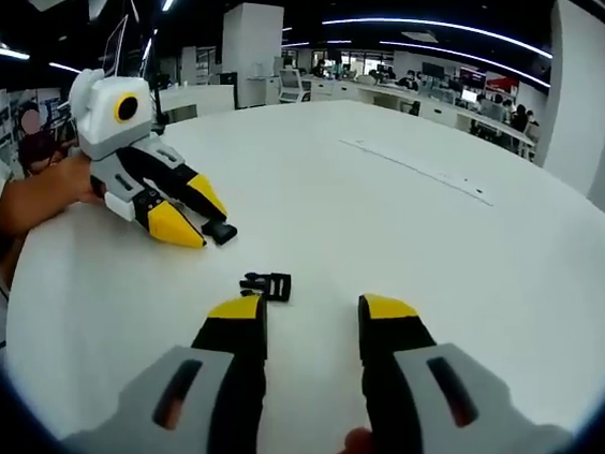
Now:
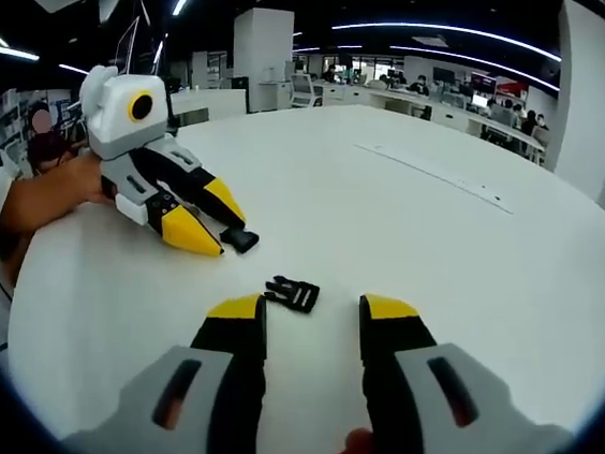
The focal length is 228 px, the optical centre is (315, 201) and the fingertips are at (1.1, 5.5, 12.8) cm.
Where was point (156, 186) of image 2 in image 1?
[142, 183]
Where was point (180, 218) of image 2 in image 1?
[165, 213]
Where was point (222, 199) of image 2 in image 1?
[204, 194]
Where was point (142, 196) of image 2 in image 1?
[129, 194]
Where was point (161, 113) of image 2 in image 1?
[146, 113]
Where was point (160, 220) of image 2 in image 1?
[146, 215]
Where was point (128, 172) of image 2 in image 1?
[116, 171]
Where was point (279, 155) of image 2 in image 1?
[263, 151]
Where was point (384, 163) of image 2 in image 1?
[367, 158]
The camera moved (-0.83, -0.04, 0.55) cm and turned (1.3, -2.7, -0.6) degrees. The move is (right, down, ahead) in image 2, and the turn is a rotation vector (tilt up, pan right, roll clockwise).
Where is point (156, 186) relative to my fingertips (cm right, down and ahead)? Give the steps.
Match in image 1: (142, 183)
Lens distortion: too large to triangulate
Depth by eye ≈ 15.7 cm
Right of the camera ≈ -13.4 cm
Down from the camera ≈ -1.3 cm
Offset = (right, down, depth) − fingertips = (-13.4, -1.3, 15.7) − (1.1, 5.5, 12.8) = (-14.5, -6.8, 2.9) cm
If I closed now, would that point be between the fingertips? no
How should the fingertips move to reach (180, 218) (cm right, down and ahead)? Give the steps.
Match in image 1: (165, 213)
Lens distortion: too large to triangulate
Depth by eye ≈ 14.9 cm
Right of the camera ≈ -10.1 cm
Down from the camera ≈ 1.3 cm
Offset = (right, down, depth) − fingertips = (-10.1, 1.3, 14.9) − (1.1, 5.5, 12.8) = (-11.2, -4.2, 2.1) cm
If I closed now, would that point be between the fingertips? no
